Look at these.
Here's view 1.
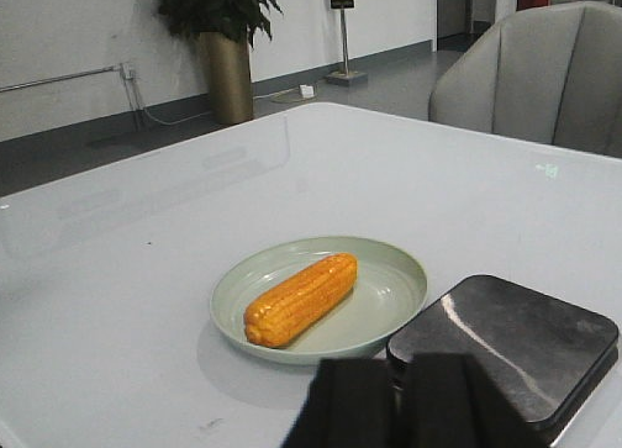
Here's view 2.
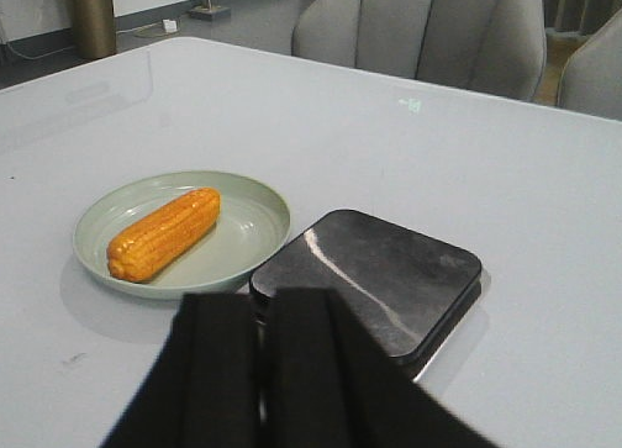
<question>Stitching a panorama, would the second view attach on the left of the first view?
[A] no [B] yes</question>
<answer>A</answer>
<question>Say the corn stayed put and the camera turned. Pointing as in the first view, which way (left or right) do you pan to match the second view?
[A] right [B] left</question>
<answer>A</answer>
